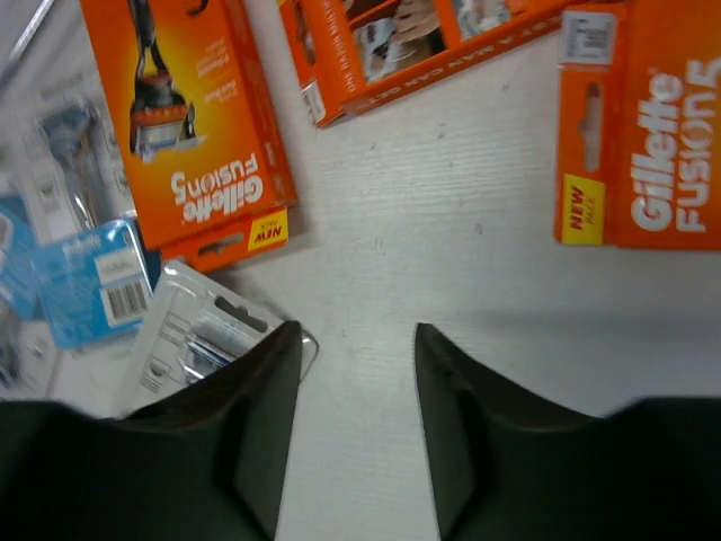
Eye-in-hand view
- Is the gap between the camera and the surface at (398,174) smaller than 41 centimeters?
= yes
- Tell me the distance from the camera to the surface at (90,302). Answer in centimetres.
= 28.3
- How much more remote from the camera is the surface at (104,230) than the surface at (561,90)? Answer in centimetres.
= 10.0
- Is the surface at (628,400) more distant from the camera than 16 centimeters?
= yes
